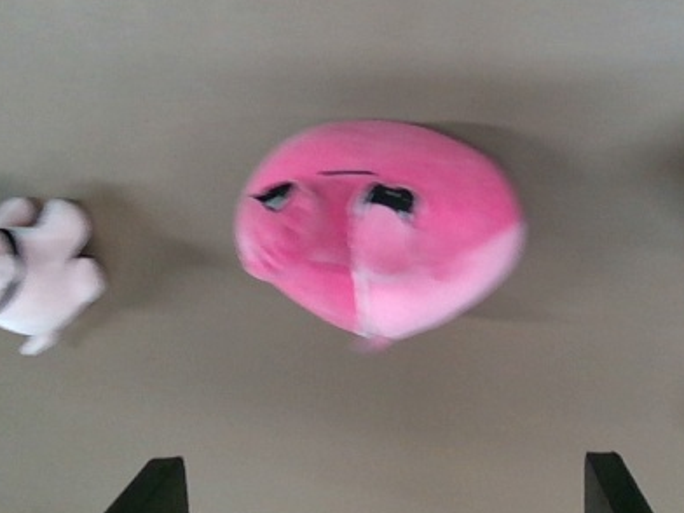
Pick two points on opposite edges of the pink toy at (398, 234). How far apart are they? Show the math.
True size ≈ 16.5 cm
Opposite edges: (271, 155), (489, 291)
Apparent size = √((489 − 271)² + (291 − 155)²) = 257 px
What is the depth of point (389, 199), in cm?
34.8
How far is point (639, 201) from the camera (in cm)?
49.1
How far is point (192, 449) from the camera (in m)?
0.652
